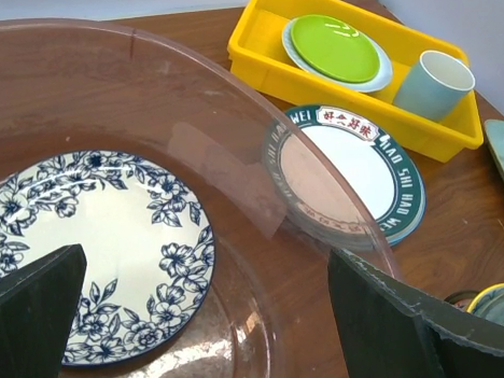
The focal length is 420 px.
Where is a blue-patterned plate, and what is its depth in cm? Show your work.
Pixel: (140, 226)
Edges: (8, 180), (185, 322)
Apparent size = √((185 − 8)² + (322 − 180)²) = 227 px
Real size ≈ 21.4 cm
Depth = focal length × real size ÷ apparent size = 420 × 21.4 ÷ 227 = 39.6 cm
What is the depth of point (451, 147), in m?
0.58
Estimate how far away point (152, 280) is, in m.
0.39
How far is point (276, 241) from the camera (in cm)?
46.3
